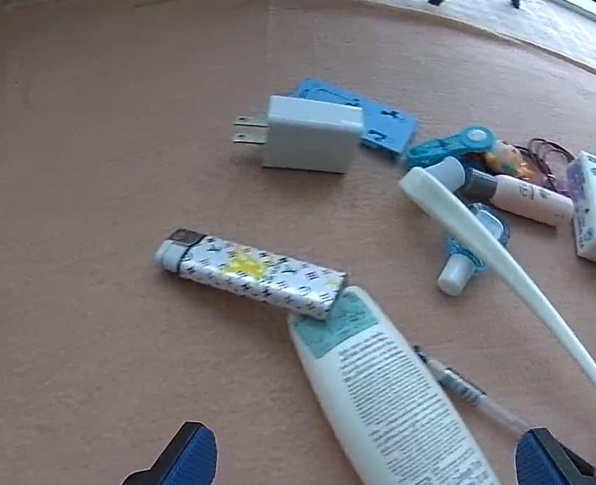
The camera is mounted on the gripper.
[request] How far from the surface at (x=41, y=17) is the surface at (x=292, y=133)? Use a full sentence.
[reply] The distance separating the surface at (x=292, y=133) and the surface at (x=41, y=17) is roughly 27.5 centimetres.
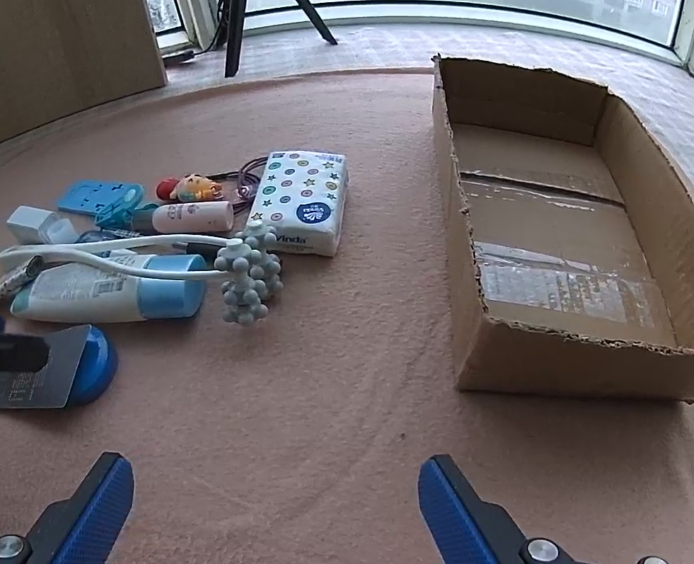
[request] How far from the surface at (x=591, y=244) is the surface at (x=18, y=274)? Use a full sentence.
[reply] The distance separating the surface at (x=18, y=274) and the surface at (x=591, y=244) is roughly 38.9 centimetres.
